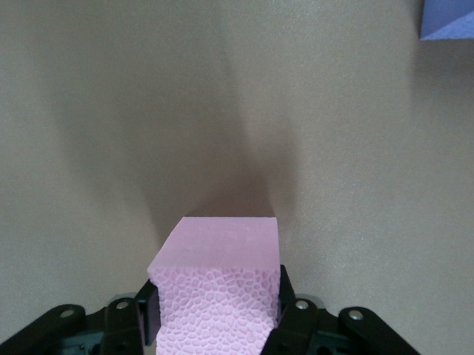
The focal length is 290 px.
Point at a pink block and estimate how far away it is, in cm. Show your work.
Pixel: (215, 270)
Opposite edges: (156, 286), (278, 286)
Span in pixels = 278 - 156 = 122 px
Physical span ≈ 5.5 cm
Depth = focal length × physical span / span in pixels = 290 × 5.5 / 122 = 13.1 cm
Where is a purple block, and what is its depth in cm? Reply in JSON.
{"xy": [448, 18], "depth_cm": 12.6}
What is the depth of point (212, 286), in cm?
12.9
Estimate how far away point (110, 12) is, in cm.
16.0
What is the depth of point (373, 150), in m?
0.164
